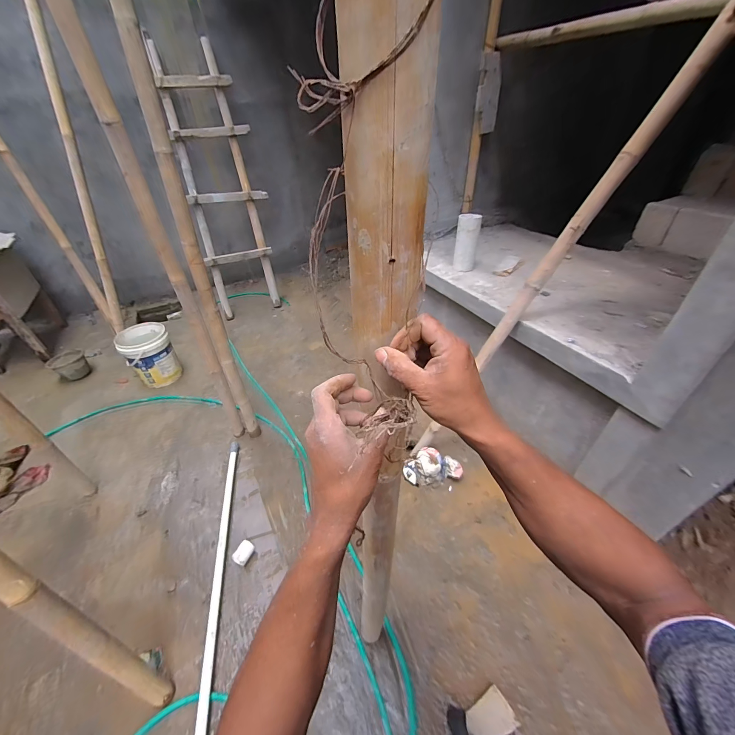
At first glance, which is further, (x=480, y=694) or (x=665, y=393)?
(x=480, y=694)

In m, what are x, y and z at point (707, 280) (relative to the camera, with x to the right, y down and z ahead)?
(0.837, -0.213, 0.789)

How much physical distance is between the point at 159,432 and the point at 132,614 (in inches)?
40.21

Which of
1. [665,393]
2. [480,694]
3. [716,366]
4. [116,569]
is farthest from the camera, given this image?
[116,569]

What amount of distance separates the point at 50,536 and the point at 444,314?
88.36 inches

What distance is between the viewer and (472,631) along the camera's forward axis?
1215 millimetres

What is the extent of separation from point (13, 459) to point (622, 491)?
294.8 cm

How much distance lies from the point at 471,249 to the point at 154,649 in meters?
2.180

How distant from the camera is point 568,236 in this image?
1115 millimetres

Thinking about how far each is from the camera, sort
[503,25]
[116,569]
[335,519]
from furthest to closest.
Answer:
1. [503,25]
2. [116,569]
3. [335,519]

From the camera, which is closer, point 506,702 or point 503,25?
point 506,702

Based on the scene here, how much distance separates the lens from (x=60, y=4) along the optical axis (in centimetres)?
86.7

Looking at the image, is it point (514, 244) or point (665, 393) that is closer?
point (665, 393)

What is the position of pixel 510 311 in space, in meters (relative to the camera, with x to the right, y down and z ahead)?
(0.572, -0.225, 1.279)

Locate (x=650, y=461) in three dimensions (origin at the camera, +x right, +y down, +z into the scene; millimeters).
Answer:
(935, 310, 1058)

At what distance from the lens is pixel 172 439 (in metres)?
1.946

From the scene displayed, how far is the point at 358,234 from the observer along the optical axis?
27.0 centimetres

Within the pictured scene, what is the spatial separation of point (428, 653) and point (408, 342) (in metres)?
1.385

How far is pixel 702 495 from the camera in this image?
0.976m

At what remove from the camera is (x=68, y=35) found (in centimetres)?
89.9

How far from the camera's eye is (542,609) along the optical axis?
120.3 cm

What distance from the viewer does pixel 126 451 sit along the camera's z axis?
74.85 inches

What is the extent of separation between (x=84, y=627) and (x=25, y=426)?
3.198ft
